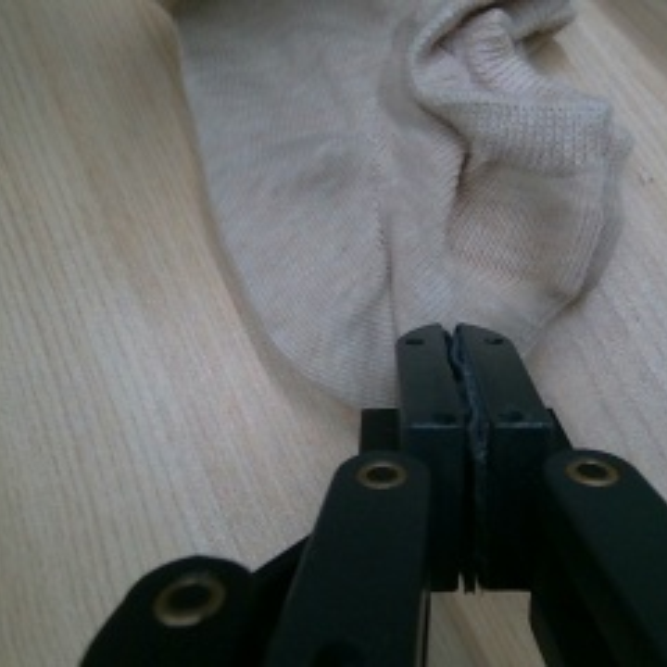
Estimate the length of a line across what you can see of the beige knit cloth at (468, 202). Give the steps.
True span ≈ 8.1 cm
Edge pixels: (212, 202), (618, 202)
Apparent span = 618 − 212 = 406 px
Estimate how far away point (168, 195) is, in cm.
13.0
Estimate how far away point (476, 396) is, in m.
0.072
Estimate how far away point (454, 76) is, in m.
0.117
